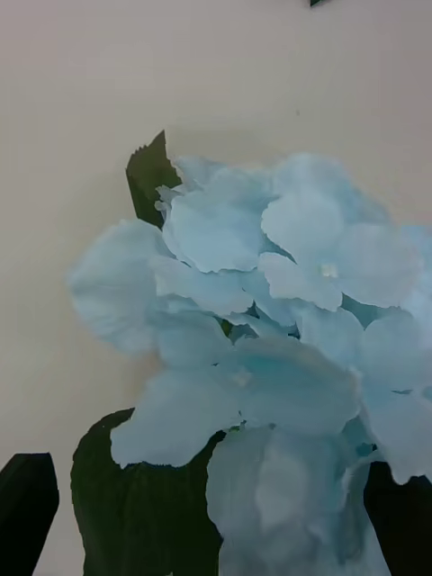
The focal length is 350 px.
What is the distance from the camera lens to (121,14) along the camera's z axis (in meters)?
0.16

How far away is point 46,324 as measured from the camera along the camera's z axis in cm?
18.5

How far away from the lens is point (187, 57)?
166mm

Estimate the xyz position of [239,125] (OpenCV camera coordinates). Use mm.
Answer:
(13, -79, 170)

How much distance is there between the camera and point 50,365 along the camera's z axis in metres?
0.19

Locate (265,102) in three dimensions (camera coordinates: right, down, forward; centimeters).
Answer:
(2.5, -9.0, 16.9)

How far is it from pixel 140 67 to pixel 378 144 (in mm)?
121

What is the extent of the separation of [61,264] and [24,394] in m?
0.08

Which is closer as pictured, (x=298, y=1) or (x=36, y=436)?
(x=298, y=1)

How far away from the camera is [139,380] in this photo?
18.9 centimetres

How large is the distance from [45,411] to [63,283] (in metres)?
0.07

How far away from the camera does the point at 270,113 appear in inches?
6.67

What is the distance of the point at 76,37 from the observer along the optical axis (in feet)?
0.54

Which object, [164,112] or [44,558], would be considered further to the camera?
[44,558]

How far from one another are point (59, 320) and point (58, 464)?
8.3cm

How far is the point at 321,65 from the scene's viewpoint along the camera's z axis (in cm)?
16.6

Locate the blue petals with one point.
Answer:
[260,297]
